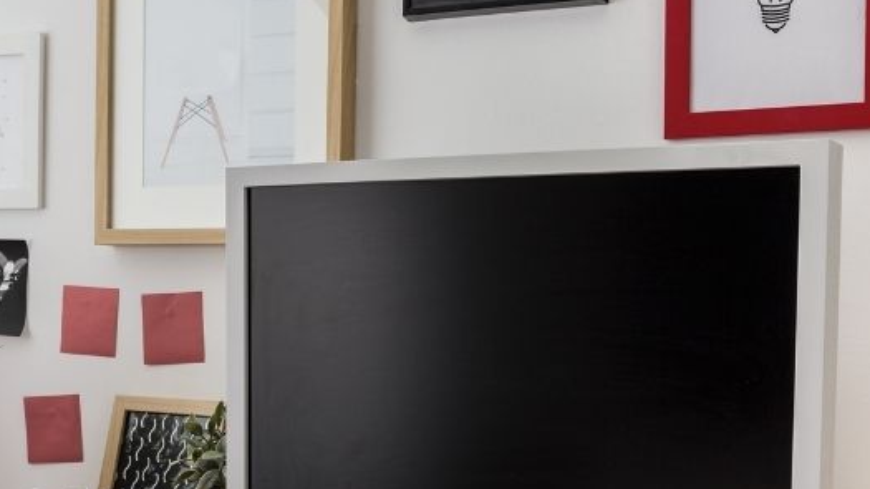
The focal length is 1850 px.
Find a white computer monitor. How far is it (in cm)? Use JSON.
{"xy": [541, 377], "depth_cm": 164.3}
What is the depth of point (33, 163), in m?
2.131
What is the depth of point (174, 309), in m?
2.046
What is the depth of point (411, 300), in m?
1.699
